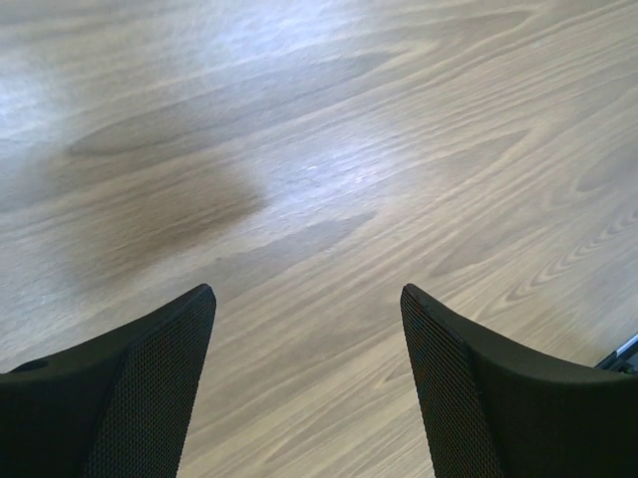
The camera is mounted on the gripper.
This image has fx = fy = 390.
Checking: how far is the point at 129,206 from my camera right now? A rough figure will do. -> Looks like 16 cm.
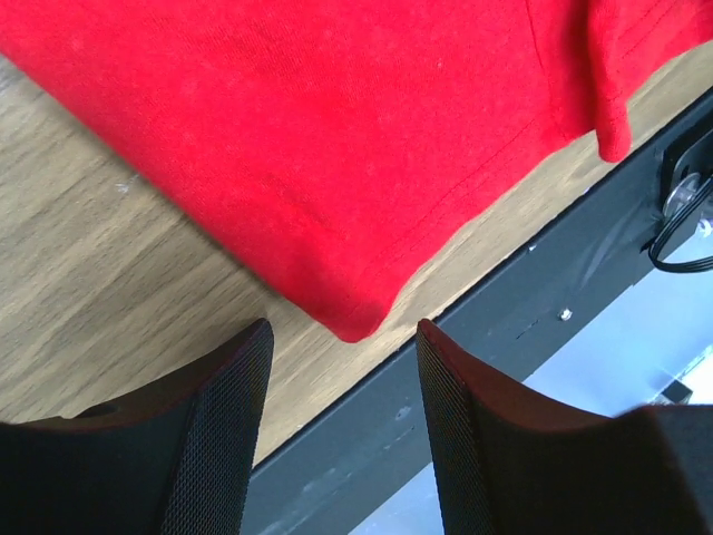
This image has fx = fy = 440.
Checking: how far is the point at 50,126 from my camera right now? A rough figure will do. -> Looks like 9 cm.
